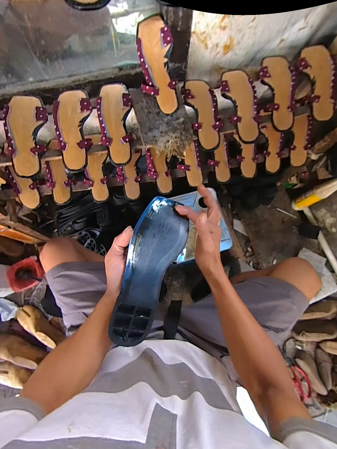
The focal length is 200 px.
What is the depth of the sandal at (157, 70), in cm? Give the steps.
Opposite edges: (156, 14), (164, 113)
True size ~ 26.3 cm
Size in the image = sqrt((164 - 156)**2 + (113 - 14)**2) = 99 px
Distance from the camera = focal length * true size / size in the image = 200 * 26.3 / 99 = 53.1 cm
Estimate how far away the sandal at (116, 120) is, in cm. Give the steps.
Opposite edges: (116, 83), (115, 164)
True size ~ 21.9 cm
Size in the image = sqrt((116 - 115)**2 + (164 - 83)**2) = 81 px
Distance from the camera = focal length * true size / size in the image = 200 * 21.9 / 81 = 54.1 cm
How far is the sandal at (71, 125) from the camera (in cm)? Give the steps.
Opposite edges: (72, 90), (72, 171)
True size ~ 21.1 cm
Size in the image = 171 - 90 = 81 px
Distance from the camera = focal length * true size / size in the image = 200 * 21.1 / 81 = 52.1 cm
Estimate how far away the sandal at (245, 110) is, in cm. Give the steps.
Opposite edges: (235, 70), (245, 143)
True size ~ 20.9 cm
Size in the image = sqrt((245 - 235)**2 + (143 - 70)**2) = 74 px
Distance from the camera = focal length * true size / size in the image = 200 * 20.9 / 74 = 56.5 cm
